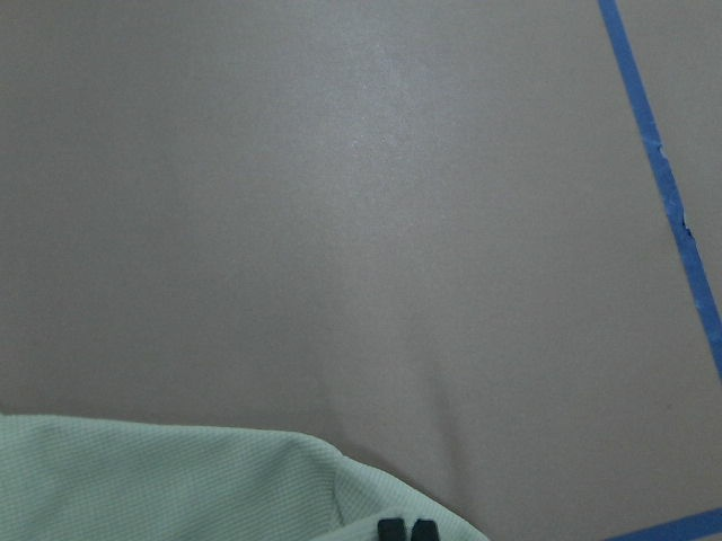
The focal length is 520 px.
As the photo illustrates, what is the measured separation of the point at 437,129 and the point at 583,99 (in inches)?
3.20

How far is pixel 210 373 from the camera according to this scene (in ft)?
0.759

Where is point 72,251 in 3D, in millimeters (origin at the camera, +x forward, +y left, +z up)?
(238, 132, 8)

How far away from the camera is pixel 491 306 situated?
0.811 feet

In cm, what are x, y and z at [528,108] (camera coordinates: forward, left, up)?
(27.1, -8.6, 8.3)

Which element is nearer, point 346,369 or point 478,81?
point 346,369

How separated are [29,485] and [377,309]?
0.161 m

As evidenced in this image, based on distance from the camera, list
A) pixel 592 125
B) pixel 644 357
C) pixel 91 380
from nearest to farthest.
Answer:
pixel 91 380
pixel 644 357
pixel 592 125

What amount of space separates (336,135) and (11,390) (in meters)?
0.186

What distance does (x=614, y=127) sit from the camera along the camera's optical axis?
27.2 cm

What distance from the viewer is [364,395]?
23.4cm

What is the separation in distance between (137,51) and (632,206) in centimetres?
26.2

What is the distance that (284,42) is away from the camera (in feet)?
0.886

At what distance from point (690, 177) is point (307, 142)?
0.650 ft

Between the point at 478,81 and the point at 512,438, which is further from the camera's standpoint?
the point at 478,81

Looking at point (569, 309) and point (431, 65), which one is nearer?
point (569, 309)

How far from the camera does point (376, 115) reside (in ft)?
0.867

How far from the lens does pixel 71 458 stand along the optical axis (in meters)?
0.217

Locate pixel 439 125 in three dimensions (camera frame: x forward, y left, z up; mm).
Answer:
(266, -39, 73)

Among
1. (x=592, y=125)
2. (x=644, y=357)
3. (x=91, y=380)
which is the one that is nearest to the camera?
(x=91, y=380)

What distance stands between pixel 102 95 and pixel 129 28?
0.039 meters

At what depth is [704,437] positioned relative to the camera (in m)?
0.241

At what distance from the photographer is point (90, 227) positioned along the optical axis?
24.1cm
